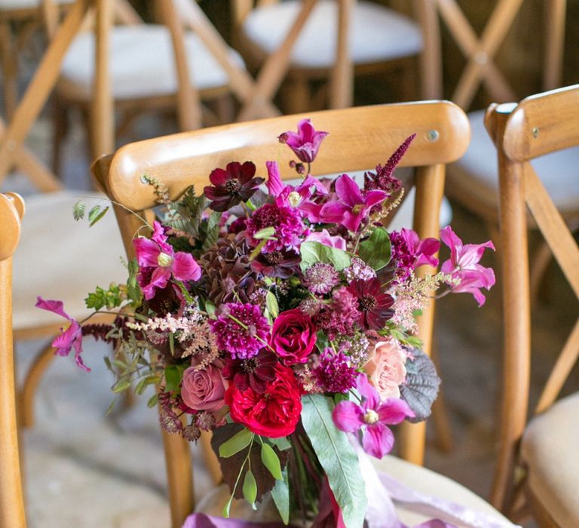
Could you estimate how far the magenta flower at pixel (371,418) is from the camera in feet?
Approx. 3.5 feet.
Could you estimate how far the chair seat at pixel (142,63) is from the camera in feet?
Approx. 8.4 feet.
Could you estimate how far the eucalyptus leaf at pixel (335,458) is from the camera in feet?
Approx. 3.6 feet.
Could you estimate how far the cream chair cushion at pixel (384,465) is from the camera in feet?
Approx. 4.6 feet.
